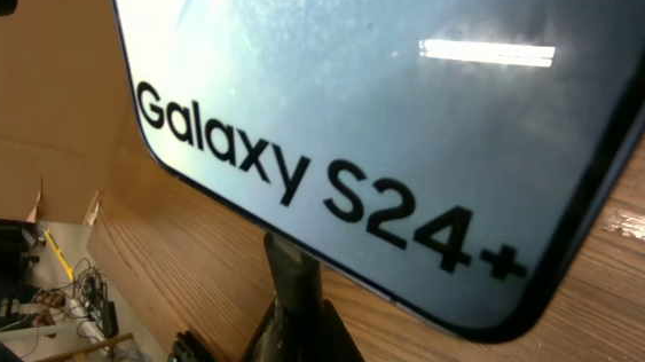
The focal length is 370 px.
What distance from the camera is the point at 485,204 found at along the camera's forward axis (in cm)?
4.1

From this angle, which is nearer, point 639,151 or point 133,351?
point 639,151

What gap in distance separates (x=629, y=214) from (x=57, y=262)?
4.031 metres

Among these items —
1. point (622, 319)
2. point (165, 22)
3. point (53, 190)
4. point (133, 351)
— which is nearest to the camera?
point (165, 22)

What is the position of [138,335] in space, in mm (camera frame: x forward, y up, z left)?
(2302, -976, 1168)

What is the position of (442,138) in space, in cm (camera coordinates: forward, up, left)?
(4.1, 0.5, -1.3)

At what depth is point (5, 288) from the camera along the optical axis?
317.2cm

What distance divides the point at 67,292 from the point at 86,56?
317.9cm

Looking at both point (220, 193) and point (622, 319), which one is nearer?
point (220, 193)

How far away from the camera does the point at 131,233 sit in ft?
2.261

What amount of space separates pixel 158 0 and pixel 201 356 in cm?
52.4

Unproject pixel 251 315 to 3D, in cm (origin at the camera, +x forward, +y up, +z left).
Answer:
(47.8, -17.4, 9.2)

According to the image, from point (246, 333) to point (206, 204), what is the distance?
0.202 meters

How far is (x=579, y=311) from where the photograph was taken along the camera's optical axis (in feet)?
0.929

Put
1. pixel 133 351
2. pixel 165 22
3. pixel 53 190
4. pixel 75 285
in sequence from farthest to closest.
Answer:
pixel 75 285 → pixel 133 351 → pixel 53 190 → pixel 165 22

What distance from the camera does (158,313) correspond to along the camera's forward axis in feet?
1.963

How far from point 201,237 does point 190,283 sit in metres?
0.072

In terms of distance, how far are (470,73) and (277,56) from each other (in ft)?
0.082

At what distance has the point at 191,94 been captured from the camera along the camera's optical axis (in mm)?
62

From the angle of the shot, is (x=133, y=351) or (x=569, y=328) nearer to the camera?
(x=569, y=328)

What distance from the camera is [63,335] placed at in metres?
2.835

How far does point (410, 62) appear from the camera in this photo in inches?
1.63

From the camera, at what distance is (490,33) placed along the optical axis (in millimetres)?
37
